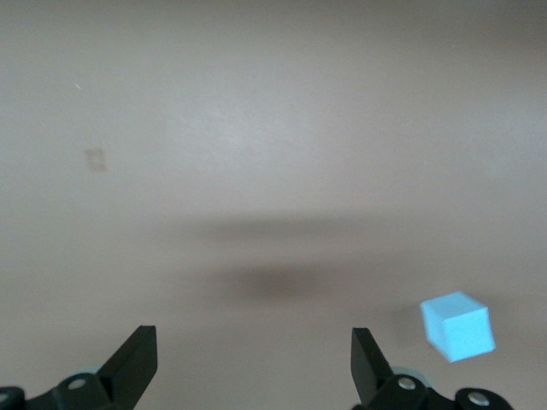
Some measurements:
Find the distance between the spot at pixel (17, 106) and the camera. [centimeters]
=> 40.8cm
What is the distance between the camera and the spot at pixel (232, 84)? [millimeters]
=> 420mm
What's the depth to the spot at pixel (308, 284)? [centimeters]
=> 46.5cm
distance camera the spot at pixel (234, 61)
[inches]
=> 16.4in
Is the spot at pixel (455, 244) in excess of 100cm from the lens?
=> No
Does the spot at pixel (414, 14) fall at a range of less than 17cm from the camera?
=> No
